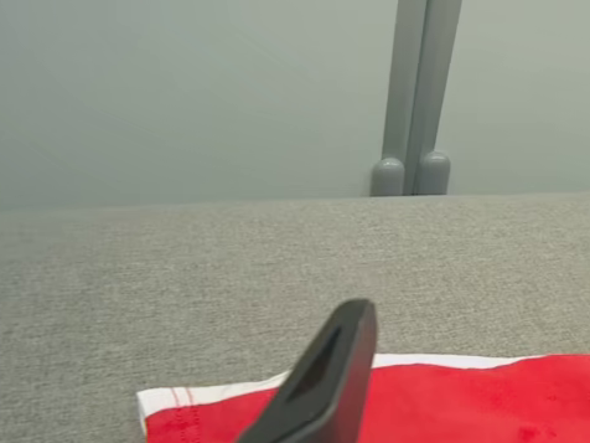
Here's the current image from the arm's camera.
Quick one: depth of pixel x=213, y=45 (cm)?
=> Along the camera's viewing axis, pixel x=213, y=45 is 59.5 centimetres out.
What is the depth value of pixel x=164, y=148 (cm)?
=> In this image, the depth of pixel x=164, y=148 is roughly 64.4 centimetres.
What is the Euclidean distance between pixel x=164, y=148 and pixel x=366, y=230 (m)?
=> Straight-line distance, pixel x=164, y=148 to pixel x=366, y=230: 0.340 metres.
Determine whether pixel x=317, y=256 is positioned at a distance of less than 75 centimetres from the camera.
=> Yes
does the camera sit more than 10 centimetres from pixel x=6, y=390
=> Yes
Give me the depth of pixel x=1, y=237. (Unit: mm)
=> Pixel x=1, y=237 appears at a camera distance of 333 millimetres.
